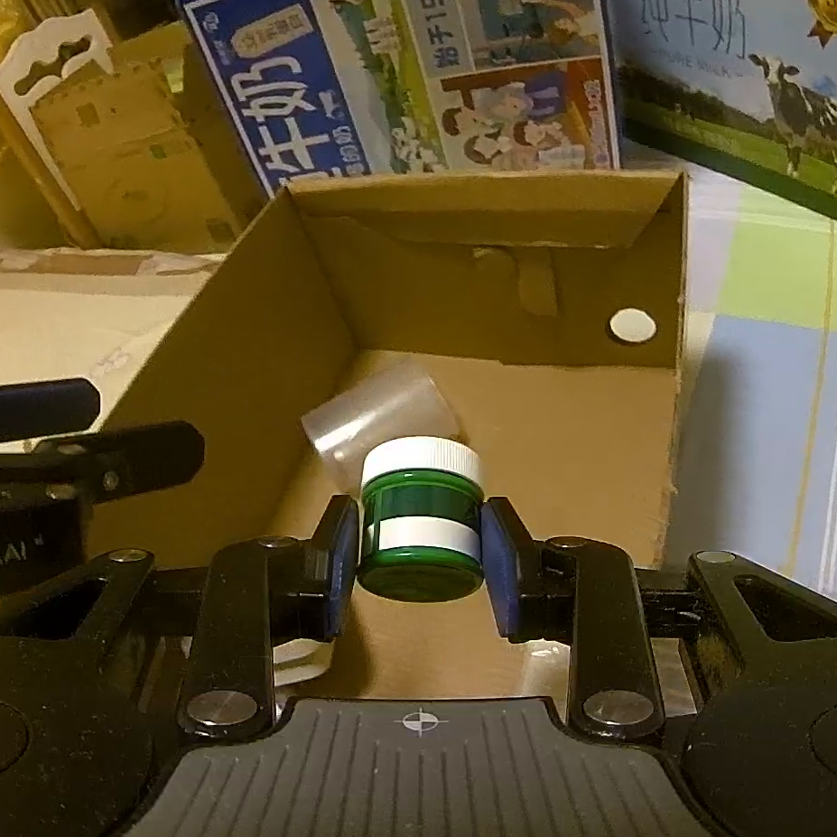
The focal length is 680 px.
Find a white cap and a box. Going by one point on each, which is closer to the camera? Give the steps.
White cap: at (403, 453), depth ≈ 14.3 cm
Box: at (432, 38), depth ≈ 40.9 cm
Compare the depths: 14.3 < 40.9
Closer to the camera: white cap
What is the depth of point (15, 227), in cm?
142.5
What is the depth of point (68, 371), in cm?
101.7
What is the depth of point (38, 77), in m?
1.168
